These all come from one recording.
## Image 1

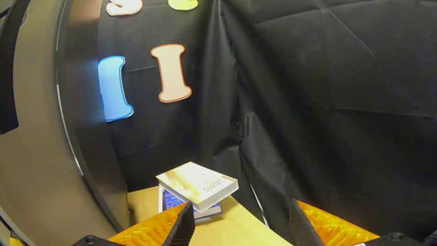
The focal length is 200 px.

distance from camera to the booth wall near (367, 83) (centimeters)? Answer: 39
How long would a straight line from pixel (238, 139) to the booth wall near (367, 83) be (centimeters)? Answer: 71
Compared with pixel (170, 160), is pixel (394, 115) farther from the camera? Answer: nope
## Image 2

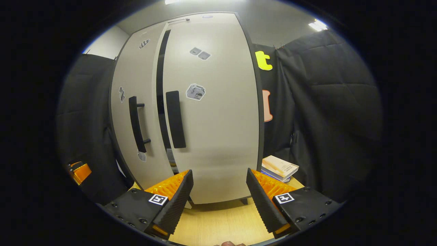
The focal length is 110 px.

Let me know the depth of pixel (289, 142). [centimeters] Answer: 89
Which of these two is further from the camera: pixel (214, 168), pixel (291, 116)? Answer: pixel (291, 116)
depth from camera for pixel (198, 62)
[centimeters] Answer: 22
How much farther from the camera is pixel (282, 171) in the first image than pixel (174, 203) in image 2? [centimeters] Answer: 78
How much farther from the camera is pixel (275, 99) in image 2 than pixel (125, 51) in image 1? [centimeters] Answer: 13
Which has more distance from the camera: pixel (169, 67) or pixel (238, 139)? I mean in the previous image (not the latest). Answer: pixel (238, 139)
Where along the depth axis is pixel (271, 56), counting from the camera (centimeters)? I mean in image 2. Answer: 79
